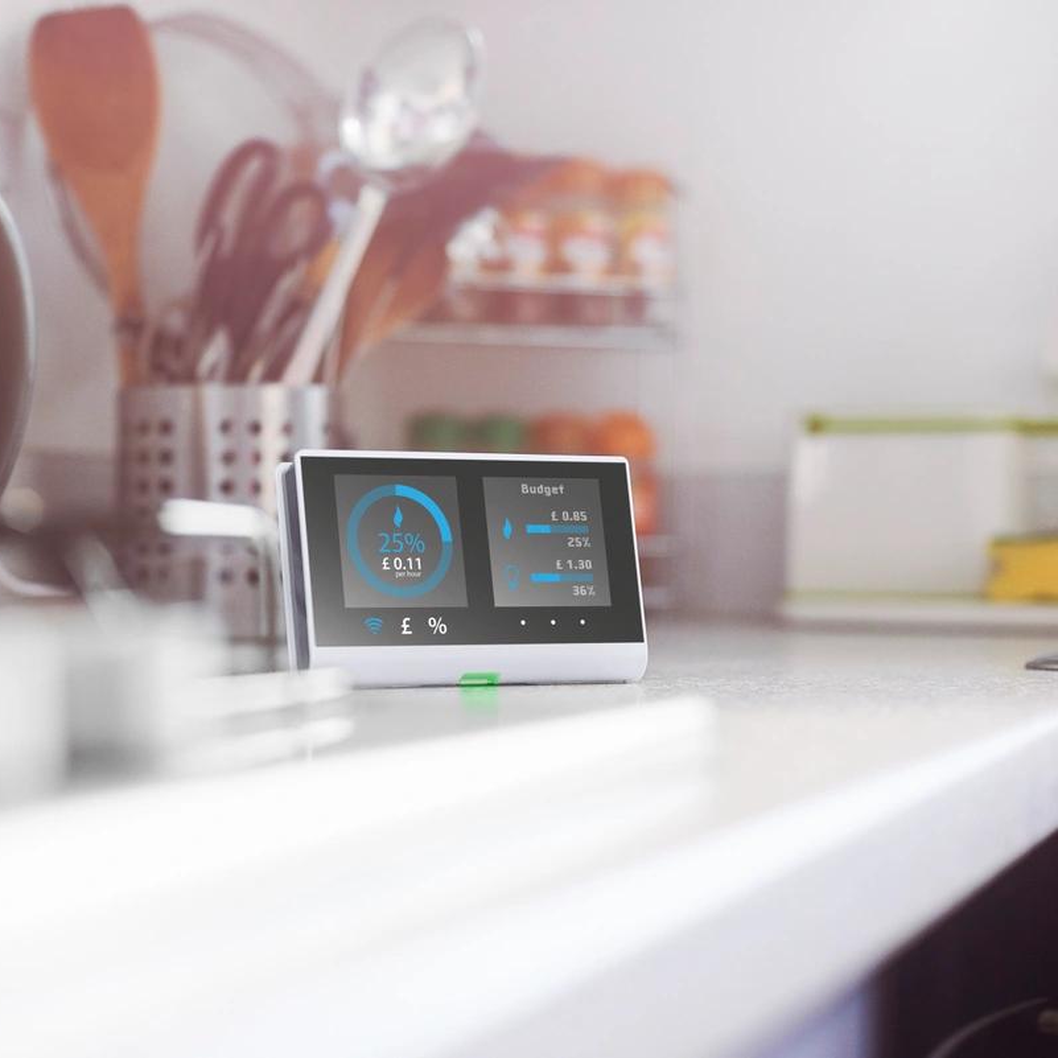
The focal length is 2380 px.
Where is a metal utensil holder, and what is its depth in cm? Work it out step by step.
Location: (209, 470)
Edges: (193, 601), (225, 385)
Size in pixels = sqrt((225 - 193)^2 + (601 - 385)^2) = 218 px
True size: about 11.7 cm
Distance = focal length * true size / size in pixels = 2380 * 11.7 / 218 = 127.7 cm
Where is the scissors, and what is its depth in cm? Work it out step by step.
Location: (248, 247)
Edges: (205, 374), (280, 151)
Size in pixels = sqrt((280 - 205)^2 + (374 - 151)^2) = 235 px
True size: about 13.2 cm
Distance = focal length * true size / size in pixels = 2380 * 13.2 / 235 = 133.7 cm
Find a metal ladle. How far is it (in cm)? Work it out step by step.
Location: (395, 149)
Edges: (291, 383), (449, 19)
Size in pixels = sqrt((449 - 291)^2 + (383 - 19)^2) = 397 px
True size: about 22.3 cm
Distance = focal length * true size / size in pixels = 2380 * 22.3 / 397 = 133.7 cm
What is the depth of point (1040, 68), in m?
1.602
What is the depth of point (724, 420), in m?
1.710
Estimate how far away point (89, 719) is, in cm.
70.6
